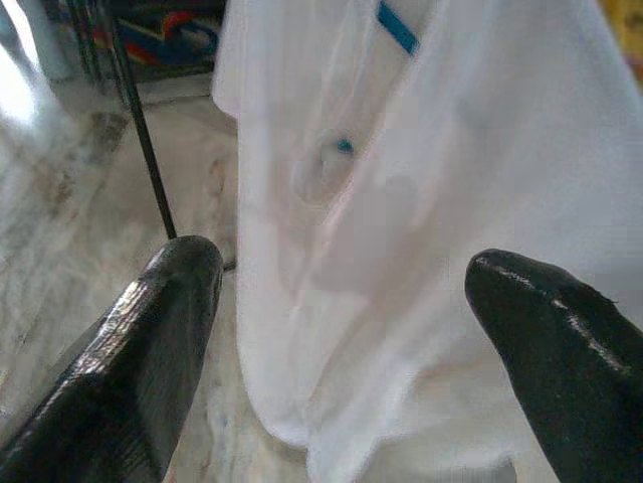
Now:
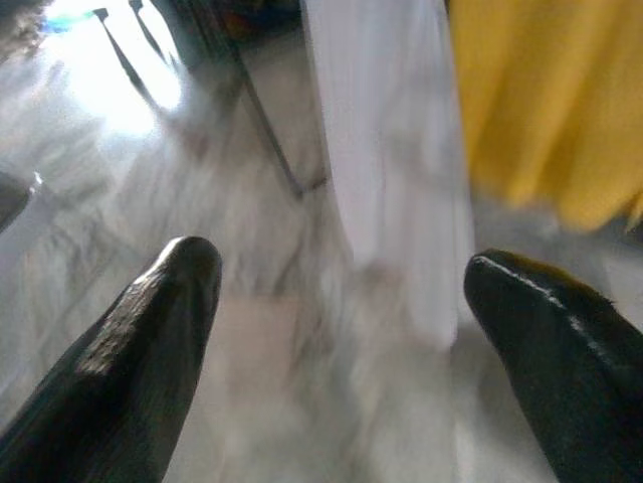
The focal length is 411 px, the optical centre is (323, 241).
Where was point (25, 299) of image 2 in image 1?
out of view
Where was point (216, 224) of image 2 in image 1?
[68, 312]
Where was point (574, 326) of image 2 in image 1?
on the gripper
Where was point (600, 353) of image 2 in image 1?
on the gripper
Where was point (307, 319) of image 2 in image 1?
[186, 462]
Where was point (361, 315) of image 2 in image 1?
[255, 457]
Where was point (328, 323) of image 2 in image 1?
[212, 468]
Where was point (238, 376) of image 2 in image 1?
out of view
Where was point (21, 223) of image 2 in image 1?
out of view
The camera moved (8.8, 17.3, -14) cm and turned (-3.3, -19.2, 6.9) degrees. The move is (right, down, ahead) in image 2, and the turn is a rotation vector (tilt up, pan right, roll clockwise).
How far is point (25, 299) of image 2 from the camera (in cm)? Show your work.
Match in image 1: out of view, so can't triangulate
Depth by eye ≈ 103.5 cm
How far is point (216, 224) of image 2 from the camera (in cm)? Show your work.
Match in image 1: (68, 312)
Lens distortion: small
With the camera's turn undone = (68, 312) rotated by (3.3, 19.2, -6.9) degrees = (239, 299)
Disparity in y = 299 − 224 = 75 px
Pixels from centre = 299 − 241 = 58 px
Depth = (focal length × move down − pixels from centre × move ahead) / disparity = (411 × 17.3 − 58 × (-14)) / 75 = (7110.3 − (-812)) / 75 = 7922.3 / 75 = 105.6 cm
